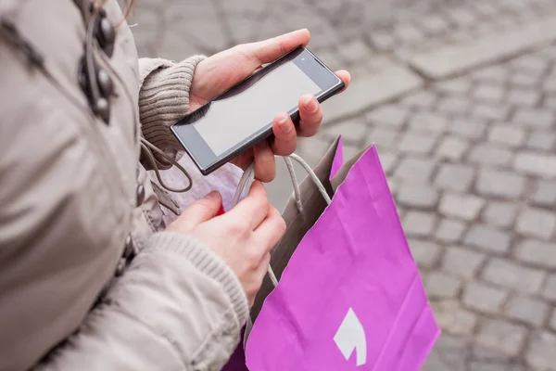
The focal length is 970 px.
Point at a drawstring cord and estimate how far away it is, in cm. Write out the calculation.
Position in the image: (155, 166)
Edge pixels: (141, 137), (187, 190)
Apparent size = √((187 - 141)² + (190 - 137)²) = 70 px
Actual size ≈ 6.1 cm
Distance = focal length × actual size / apparent size = 970 × 6.1 / 70 = 84.5 cm
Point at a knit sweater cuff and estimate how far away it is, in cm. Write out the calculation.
Position in the image: (205, 266)
Edge pixels: (158, 232), (248, 306)
Apparent size = √((248 - 158)² + (306 - 232)²) = 117 px
Actual size ≈ 8.6 cm
Distance = focal length × actual size / apparent size = 970 × 8.6 / 117 = 71.3 cm
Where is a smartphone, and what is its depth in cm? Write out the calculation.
Position in the image: (252, 108)
Edge pixels: (185, 150), (324, 65)
Apparent size = √((324 - 185)² + (150 - 65)²) = 163 px
Actual size ≈ 14.2 cm
Distance = focal length × actual size / apparent size = 970 × 14.2 / 163 = 84.5 cm
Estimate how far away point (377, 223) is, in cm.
89.9
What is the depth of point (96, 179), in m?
0.618
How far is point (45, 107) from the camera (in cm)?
59.4
